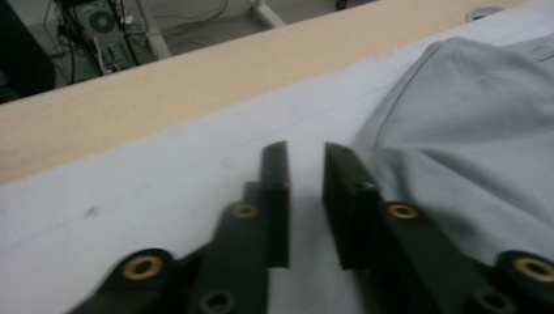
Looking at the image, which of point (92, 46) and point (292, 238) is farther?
point (92, 46)

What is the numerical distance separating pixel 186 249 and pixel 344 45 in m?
0.17

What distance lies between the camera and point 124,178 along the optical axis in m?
0.12

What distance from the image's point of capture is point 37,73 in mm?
1132

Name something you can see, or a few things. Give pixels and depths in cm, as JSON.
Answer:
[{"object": "shirt", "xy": [471, 118], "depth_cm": 11.7}]

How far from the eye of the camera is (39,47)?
1.20 meters

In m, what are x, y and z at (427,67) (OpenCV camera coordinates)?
(0.082, -0.050, 0.155)

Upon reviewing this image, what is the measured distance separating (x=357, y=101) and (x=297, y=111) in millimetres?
32

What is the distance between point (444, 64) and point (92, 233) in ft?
0.61

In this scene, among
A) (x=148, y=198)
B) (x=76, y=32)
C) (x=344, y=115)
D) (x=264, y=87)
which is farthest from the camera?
(x=76, y=32)

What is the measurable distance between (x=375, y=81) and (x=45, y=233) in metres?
0.16

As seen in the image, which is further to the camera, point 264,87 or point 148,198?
point 264,87

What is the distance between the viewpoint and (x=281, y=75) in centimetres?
18.0

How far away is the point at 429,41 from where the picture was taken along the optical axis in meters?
0.18

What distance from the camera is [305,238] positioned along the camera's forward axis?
99mm

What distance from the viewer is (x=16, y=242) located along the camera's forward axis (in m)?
0.10

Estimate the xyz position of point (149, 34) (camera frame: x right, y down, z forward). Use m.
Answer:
(-0.622, -0.599, 1.370)

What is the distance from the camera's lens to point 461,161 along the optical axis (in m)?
0.10
